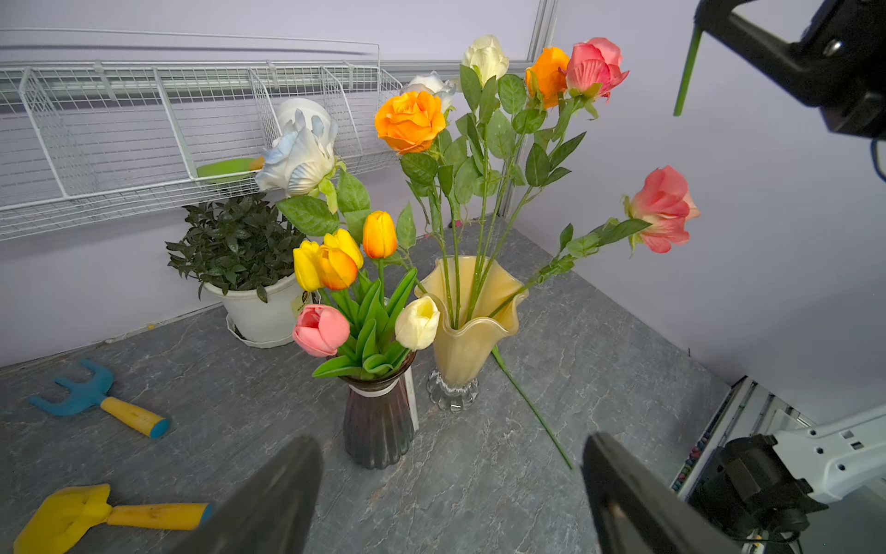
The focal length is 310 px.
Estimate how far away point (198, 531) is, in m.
0.059
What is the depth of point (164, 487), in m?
0.404
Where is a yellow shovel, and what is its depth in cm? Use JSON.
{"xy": [78, 506], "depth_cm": 36.0}
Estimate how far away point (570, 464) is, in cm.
48.0
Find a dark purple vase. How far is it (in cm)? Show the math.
Pixel: (380, 431)
Edges: (345, 413), (410, 409)
Span in pixels = √((410 - 345)² + (413 - 409)²) = 65 px
Physical span ≈ 8.2 cm
Depth = focal length · physical span / span in pixels = 310 · 8.2 / 65 = 39.1 cm
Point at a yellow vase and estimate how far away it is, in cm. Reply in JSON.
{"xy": [463, 347], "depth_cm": 40.5}
